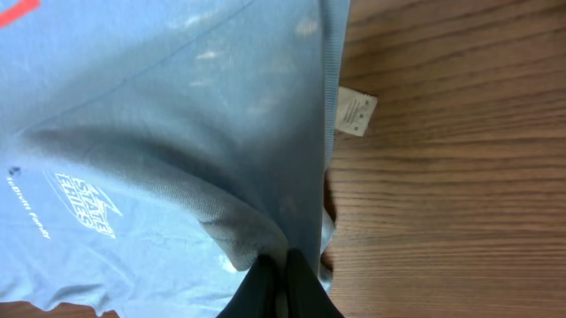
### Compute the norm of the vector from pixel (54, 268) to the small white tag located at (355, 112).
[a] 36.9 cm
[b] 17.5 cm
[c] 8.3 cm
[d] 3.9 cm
[a] 36.9 cm

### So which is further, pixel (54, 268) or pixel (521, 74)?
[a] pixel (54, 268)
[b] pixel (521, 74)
[a] pixel (54, 268)

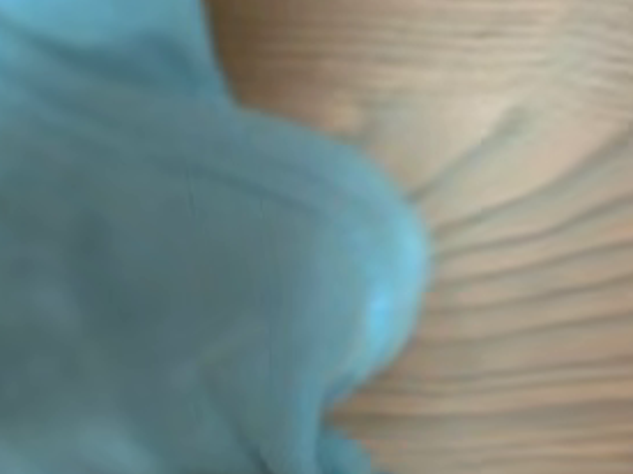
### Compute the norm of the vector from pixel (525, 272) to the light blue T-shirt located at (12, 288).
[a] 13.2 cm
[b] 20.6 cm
[a] 13.2 cm

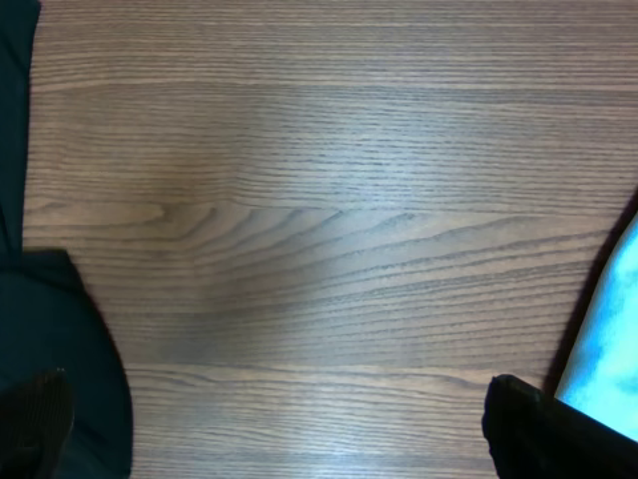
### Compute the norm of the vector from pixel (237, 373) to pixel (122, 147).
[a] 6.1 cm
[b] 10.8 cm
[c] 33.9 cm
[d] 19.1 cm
[d] 19.1 cm

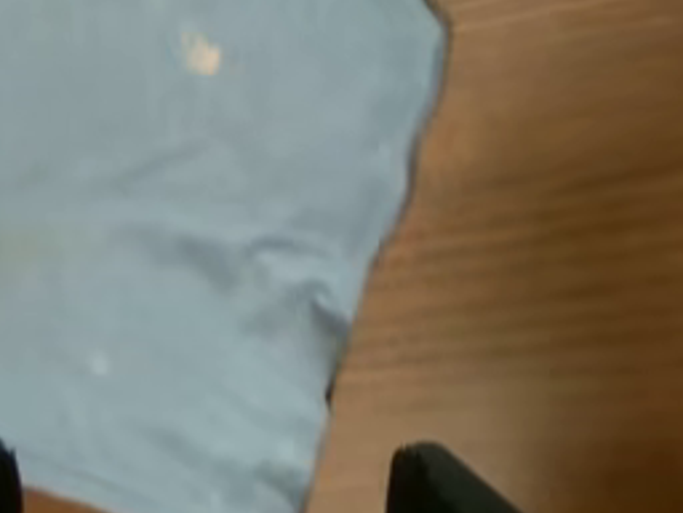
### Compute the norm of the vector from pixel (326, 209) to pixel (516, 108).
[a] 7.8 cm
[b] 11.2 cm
[a] 7.8 cm

